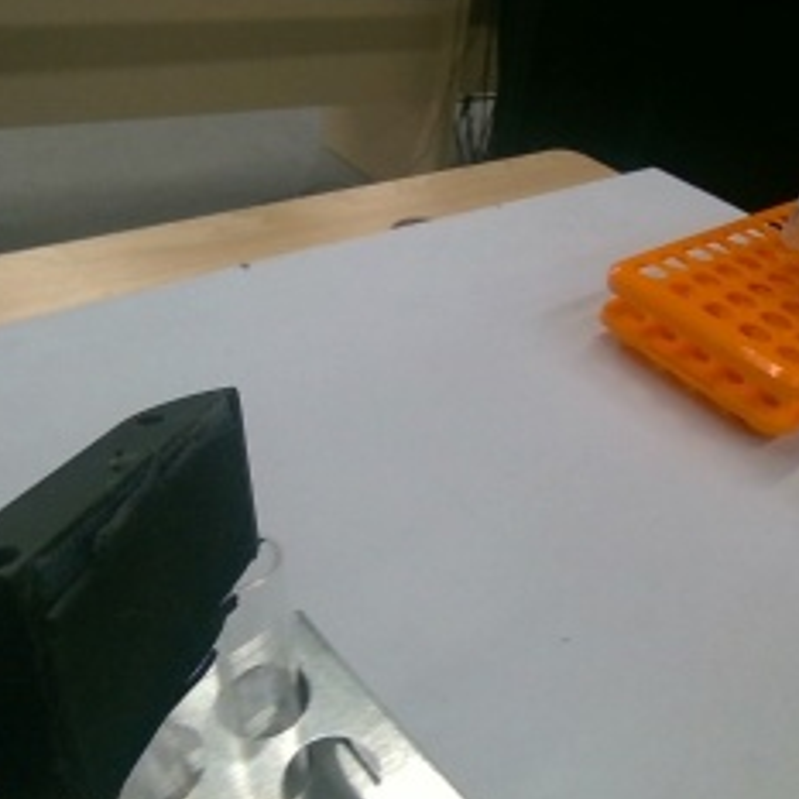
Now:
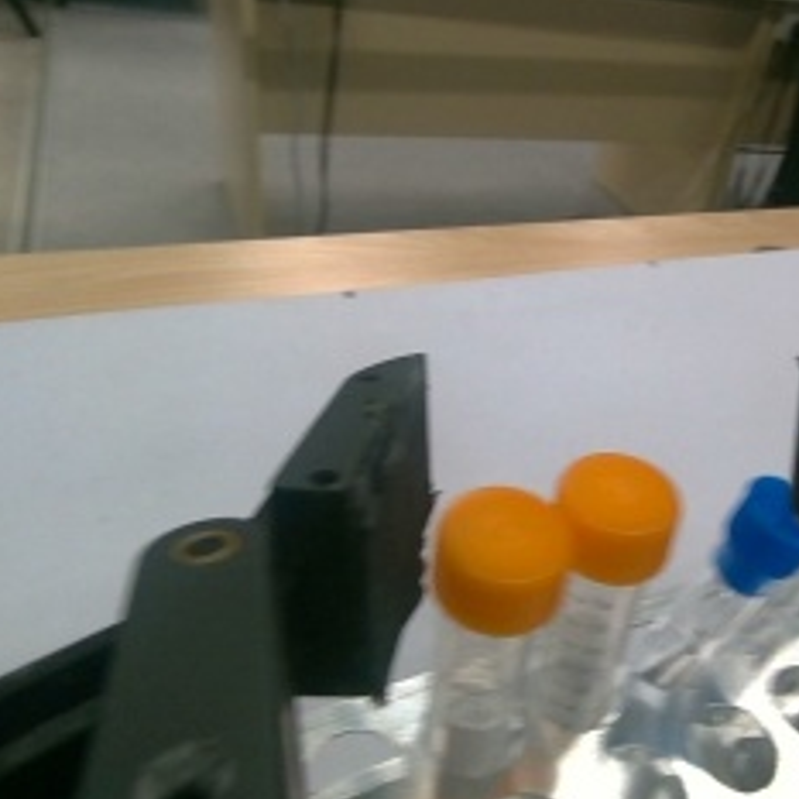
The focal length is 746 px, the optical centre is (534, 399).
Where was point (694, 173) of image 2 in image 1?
[420, 129]
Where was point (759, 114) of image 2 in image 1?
[473, 60]
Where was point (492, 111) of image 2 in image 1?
[173, 85]
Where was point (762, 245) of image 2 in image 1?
[405, 218]
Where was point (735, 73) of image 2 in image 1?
[439, 21]
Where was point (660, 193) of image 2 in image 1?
[391, 154]
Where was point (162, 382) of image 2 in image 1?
out of view
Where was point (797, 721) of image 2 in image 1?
out of view
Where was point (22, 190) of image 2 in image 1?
out of view
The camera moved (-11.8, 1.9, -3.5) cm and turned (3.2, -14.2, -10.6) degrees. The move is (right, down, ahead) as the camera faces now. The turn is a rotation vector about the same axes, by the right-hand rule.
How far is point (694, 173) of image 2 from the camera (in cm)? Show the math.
Match in image 1: (420, 129)
Lens distortion: small
With the camera's turn undone = (420, 129) rotated by (-3.2, 14.2, 10.6) degrees = (652, 176)
Parallax in x = 652 - 694 = -42 px
Pixels from centre = 652 - 534 = 118 px
Depth = (focal length * move right - pixels from centre * move ahead) / parallax = (746 * (-11.8) - 118 * (-3.5)) / (-42) = (-8802.8 - (-413)) / (-42) = -8389.8 / (-42) = 199.8 cm
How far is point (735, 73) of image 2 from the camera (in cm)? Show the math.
Match in image 1: (439, 21)
Lens distortion: small
With the camera's turn undone = (439, 21) rotated by (-3.2, 14.2, 10.6) degrees = (690, 75)
Parallax in x = 690 - 735 = -45 px
Pixels from centre = 690 - 534 = 156 px
Depth = (focal length * move right - pixels from centre * move ahead) / parallax = (746 * (-11.8) - 156 * (-3.5)) / (-45) = (-8802.8 - (-546)) / (-45) = -8256.8 / (-45) = 183.5 cm
